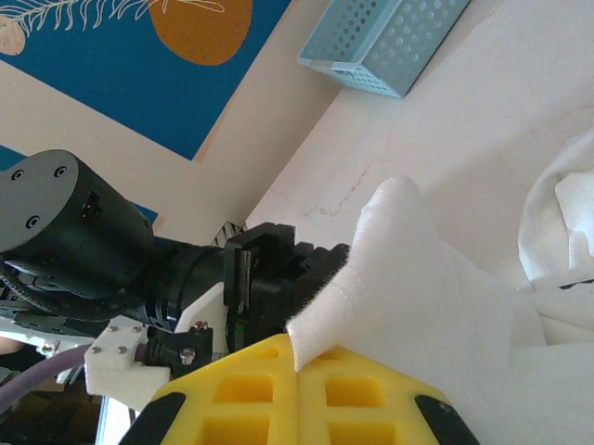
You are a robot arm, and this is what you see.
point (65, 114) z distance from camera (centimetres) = 56
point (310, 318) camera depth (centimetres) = 8
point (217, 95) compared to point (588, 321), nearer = point (588, 321)
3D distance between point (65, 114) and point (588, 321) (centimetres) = 68
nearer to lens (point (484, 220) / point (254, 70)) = point (484, 220)
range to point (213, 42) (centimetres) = 57
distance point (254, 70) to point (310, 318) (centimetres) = 60
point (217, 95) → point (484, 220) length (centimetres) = 48
